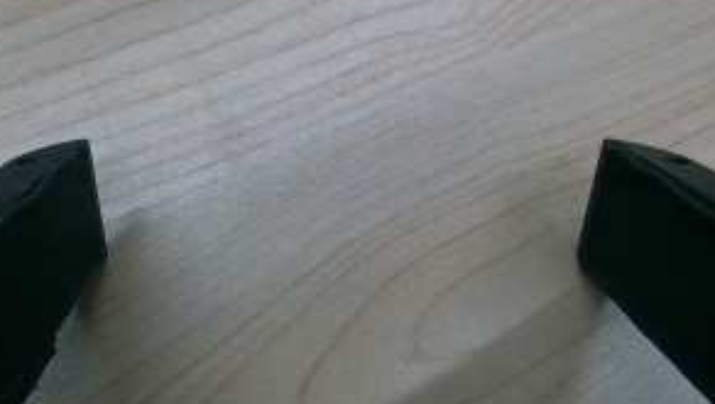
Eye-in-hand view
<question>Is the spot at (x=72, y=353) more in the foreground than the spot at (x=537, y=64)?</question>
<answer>yes</answer>
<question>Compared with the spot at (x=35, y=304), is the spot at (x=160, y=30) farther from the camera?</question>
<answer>yes</answer>
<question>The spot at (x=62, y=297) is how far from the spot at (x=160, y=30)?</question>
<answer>6.4 centimetres</answer>
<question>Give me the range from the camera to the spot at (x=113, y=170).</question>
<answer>9.9 centimetres</answer>
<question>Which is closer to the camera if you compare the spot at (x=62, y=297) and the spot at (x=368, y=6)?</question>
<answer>the spot at (x=62, y=297)</answer>
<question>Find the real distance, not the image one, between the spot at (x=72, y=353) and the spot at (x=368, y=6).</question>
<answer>9.2 centimetres</answer>
